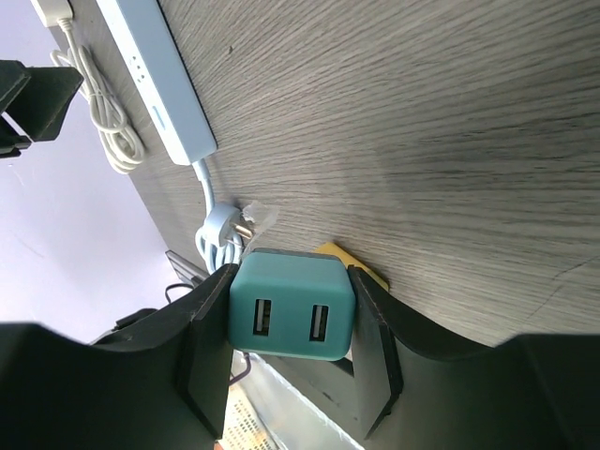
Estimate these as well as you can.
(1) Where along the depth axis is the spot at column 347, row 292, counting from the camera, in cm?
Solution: 11.3 cm.
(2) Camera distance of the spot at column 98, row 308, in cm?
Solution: 78.8 cm.
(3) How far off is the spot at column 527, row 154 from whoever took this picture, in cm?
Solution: 10.2 cm.
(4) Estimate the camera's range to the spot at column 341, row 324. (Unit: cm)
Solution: 11.4 cm.
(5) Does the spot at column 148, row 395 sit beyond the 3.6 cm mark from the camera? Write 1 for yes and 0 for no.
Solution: 1
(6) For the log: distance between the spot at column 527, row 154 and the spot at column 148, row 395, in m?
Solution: 0.109 m.
